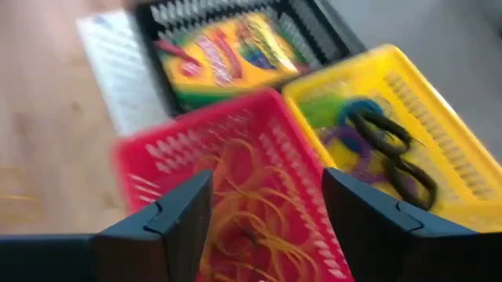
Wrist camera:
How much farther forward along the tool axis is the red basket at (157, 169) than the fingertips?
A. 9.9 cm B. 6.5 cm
B
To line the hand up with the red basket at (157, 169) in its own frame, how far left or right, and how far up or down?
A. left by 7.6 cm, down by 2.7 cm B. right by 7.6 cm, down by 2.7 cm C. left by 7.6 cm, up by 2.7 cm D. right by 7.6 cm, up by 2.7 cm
A
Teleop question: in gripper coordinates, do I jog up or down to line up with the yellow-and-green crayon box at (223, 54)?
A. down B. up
B
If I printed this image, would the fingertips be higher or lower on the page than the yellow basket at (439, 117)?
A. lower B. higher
A
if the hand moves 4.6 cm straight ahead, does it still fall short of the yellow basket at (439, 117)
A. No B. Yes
B
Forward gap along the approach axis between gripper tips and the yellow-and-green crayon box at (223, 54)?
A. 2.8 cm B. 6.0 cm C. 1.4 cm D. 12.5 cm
D
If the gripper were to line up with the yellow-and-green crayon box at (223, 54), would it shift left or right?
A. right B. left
B
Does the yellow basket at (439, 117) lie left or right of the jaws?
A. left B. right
B
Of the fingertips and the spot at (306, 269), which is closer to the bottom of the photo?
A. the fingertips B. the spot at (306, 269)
B
